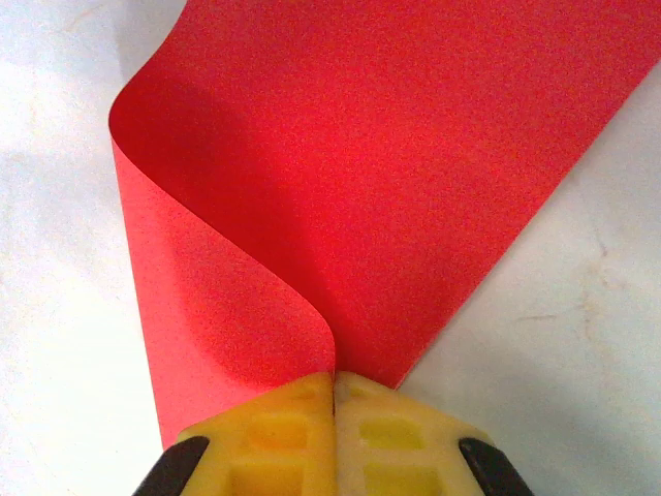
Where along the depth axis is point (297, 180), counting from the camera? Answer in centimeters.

About 9.0cm

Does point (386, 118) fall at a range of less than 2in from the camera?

No

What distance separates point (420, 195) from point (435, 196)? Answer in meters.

About 0.003m

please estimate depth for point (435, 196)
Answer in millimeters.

About 76mm

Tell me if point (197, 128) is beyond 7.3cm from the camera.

Yes

